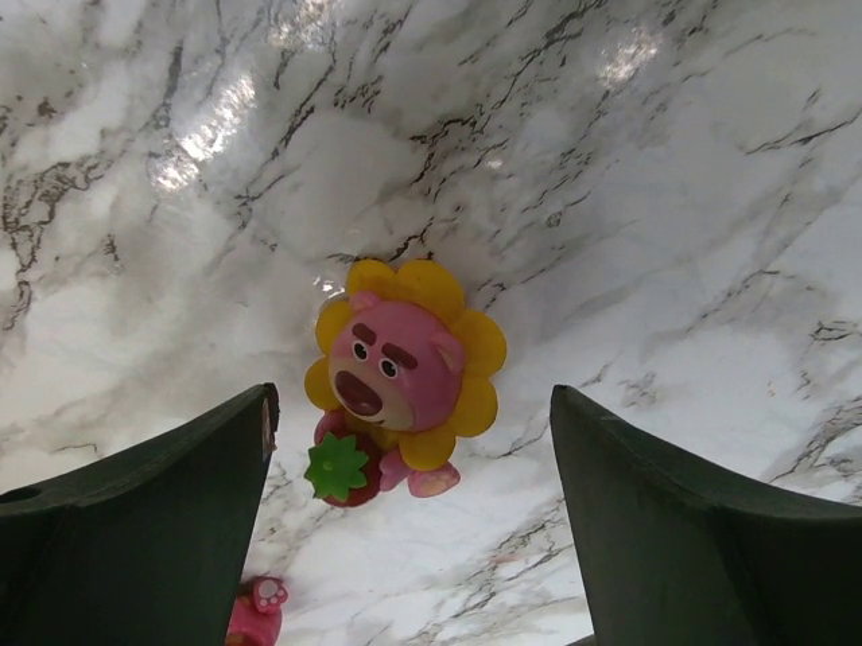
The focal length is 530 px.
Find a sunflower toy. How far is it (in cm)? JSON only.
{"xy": [399, 384], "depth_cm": 12.7}
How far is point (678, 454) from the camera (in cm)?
9.3
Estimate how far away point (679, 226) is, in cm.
14.5
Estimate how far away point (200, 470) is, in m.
0.100
